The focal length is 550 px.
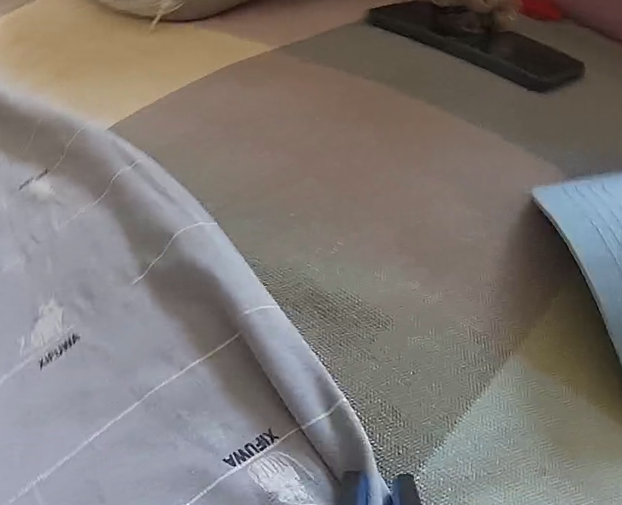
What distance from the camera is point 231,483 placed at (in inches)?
6.17

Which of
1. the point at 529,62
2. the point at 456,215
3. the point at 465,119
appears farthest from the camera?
the point at 529,62

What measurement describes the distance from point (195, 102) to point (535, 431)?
254 millimetres

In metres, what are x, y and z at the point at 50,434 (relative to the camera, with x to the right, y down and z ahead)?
(-0.092, 0.058, 0.167)

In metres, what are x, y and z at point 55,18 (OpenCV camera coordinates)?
(-0.245, -0.232, 0.450)

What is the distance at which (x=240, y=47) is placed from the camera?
0.367 metres

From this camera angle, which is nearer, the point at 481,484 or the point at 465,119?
the point at 481,484

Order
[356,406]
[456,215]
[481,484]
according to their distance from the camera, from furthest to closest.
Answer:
[456,215] → [356,406] → [481,484]

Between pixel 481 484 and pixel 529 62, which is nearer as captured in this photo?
pixel 481 484

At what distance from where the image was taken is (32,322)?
20.1cm

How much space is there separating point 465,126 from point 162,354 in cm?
20.4

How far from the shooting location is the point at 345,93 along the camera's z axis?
0.317 meters

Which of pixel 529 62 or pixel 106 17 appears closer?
pixel 529 62

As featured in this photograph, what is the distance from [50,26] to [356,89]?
31.6cm

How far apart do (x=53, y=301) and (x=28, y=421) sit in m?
0.055

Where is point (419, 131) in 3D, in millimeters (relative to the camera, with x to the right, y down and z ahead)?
(56, -66, 288)

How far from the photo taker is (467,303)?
0.207 m

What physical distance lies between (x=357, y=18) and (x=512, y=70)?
0.451 ft

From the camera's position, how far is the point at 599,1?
0.420 m

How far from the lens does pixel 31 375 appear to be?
18.4 cm

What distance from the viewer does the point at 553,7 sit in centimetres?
44.8

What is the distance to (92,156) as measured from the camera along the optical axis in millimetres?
271

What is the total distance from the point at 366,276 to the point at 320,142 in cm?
9.4
